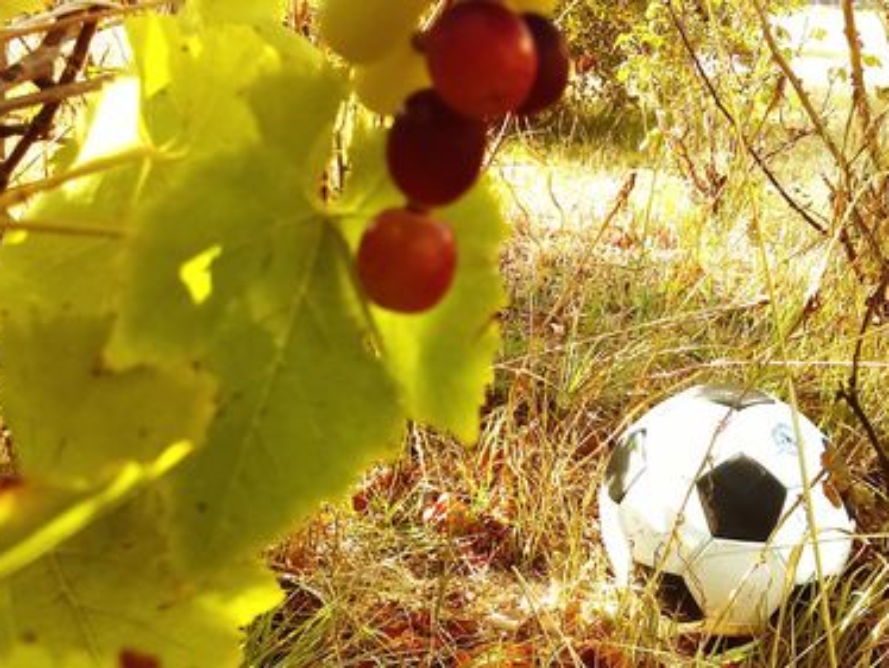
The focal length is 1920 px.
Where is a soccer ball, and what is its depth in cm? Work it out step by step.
Position in the image: (721, 507)
Opposite edges: (626, 431), (816, 578)
Span in the image = sqrt((816 - 626)**2 + (578 - 431)**2) = 240 px
Real span ~ 22.1 cm
Distance = focal length * real span / span in the image = 1920 * 22.1 / 240 = 176.8 cm
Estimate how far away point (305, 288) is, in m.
0.608
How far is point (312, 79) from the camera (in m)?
0.616
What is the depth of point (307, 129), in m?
0.611
